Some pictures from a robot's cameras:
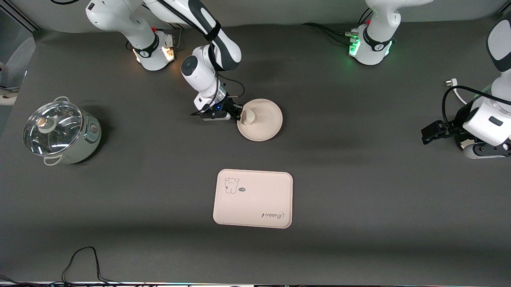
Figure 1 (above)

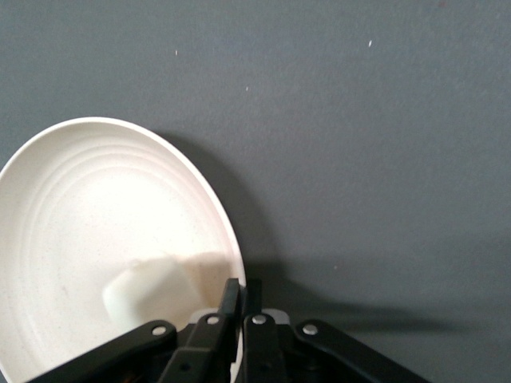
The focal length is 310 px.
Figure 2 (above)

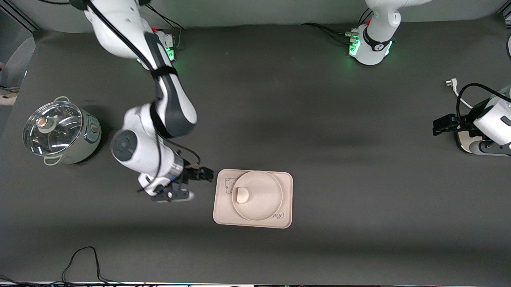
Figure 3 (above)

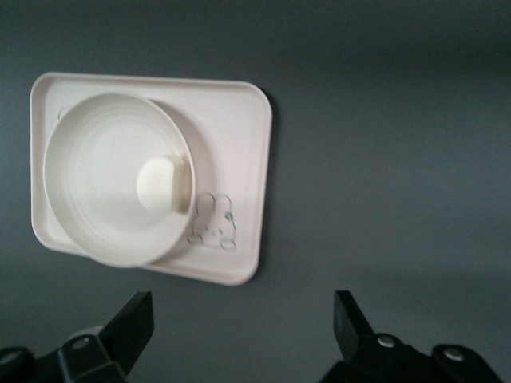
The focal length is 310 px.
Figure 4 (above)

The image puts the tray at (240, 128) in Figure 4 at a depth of 33cm.
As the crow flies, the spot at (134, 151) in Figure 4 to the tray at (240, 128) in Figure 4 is 13cm.
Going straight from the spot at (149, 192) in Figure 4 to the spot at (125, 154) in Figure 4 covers 5cm.
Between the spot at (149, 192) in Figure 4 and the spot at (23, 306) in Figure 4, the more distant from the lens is the spot at (23, 306) in Figure 4.
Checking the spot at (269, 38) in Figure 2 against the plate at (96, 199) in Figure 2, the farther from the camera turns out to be the plate at (96, 199) in Figure 2.
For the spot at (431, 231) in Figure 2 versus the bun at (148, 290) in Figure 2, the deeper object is the bun at (148, 290) in Figure 2.
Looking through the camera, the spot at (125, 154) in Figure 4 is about 37cm away.
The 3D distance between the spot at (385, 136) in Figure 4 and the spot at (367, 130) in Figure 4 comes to 2cm.
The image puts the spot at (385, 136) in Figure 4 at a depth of 31cm.
